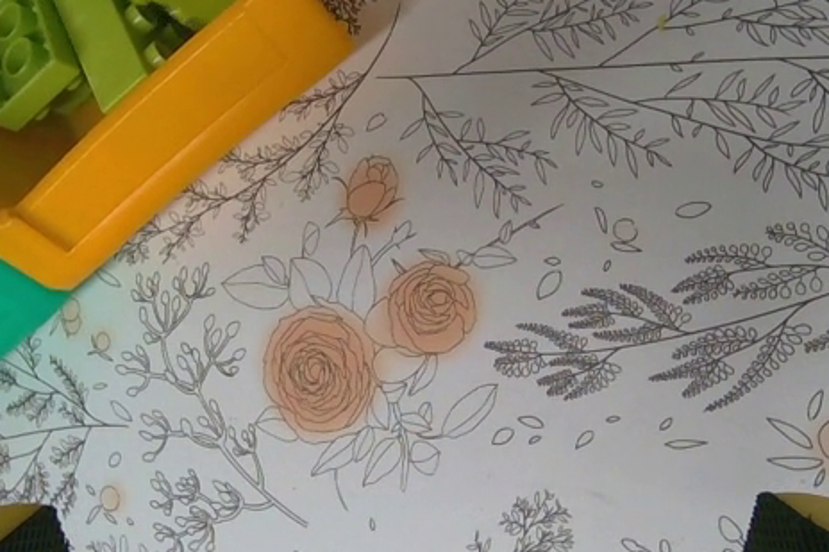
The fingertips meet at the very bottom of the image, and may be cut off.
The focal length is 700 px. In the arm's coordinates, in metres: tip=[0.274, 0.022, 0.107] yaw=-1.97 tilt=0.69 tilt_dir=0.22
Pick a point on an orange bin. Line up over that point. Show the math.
Orange bin: pixel (54, 193)
Spot straight below the gripper: (564, 436)
Gap right in the picture ≈ -0.132 m
Gap up in the picture ≈ 0.069 m
Picture right, in the arm's axes = (cos(yaw), sin(yaw)) = (cos(-1.97), sin(-1.97)) = (-0.389, -0.921)
Picture up, in the arm's axes = (-sin(yaw), cos(yaw)) = (0.921, -0.389)
Move = gap right * picture right + gap up * picture up = -0.132 * (-0.389, -0.921) + 0.069 * (0.921, -0.389) = (0.115, 0.095) m
Goal = tip + move = (0.274, 0.022) + (0.115, 0.095) = (0.389, 0.117) m
Length of the move = sqrt(0.115^2 + 0.095^2) = 0.149 m
Lined up before moving (within 0.02 m)? 0.149 >= 0.02, so no
